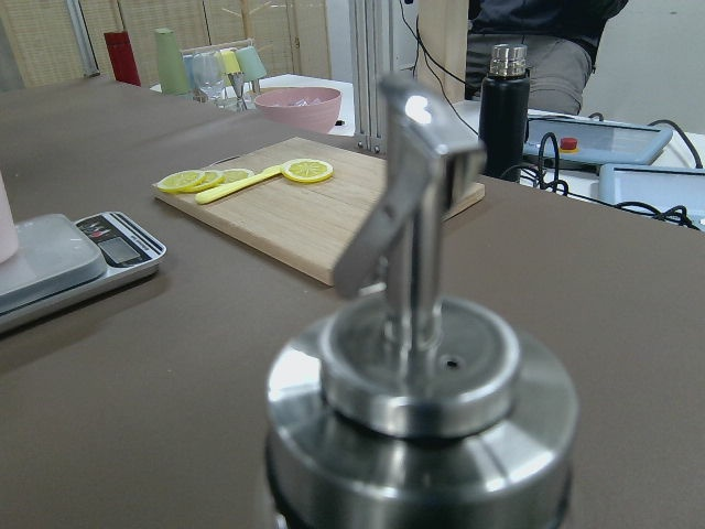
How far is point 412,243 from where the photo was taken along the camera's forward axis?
126 mm

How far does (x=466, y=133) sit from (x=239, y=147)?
0.730 m

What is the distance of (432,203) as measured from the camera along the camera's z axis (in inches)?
4.74

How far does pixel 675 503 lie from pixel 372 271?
21.9cm

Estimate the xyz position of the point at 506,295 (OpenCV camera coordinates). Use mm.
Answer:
(122, 26, 407)

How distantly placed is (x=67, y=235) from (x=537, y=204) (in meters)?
0.470

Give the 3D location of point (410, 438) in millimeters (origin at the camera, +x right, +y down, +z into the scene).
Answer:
(14, 42, 122)

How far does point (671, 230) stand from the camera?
0.484m

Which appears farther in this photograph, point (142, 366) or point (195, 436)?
point (142, 366)

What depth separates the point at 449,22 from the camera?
4.203ft

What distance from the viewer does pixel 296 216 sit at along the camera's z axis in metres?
0.524

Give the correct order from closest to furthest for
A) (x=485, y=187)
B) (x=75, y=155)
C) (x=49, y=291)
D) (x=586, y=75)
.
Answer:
(x=49, y=291)
(x=485, y=187)
(x=75, y=155)
(x=586, y=75)

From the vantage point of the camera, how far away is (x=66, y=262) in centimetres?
42.1

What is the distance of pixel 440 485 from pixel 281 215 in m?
0.433

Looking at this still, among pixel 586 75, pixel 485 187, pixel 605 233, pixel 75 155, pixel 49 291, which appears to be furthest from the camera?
pixel 586 75

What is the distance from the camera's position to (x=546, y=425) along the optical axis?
13.4 cm

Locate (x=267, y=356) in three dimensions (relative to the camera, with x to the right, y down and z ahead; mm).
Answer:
(-62, 66, 361)

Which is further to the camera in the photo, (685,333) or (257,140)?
(257,140)

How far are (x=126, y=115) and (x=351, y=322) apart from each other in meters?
1.054

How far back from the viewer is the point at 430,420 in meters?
0.120

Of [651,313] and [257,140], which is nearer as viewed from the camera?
[651,313]

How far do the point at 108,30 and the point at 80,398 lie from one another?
202.6cm

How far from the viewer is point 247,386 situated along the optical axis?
0.336m
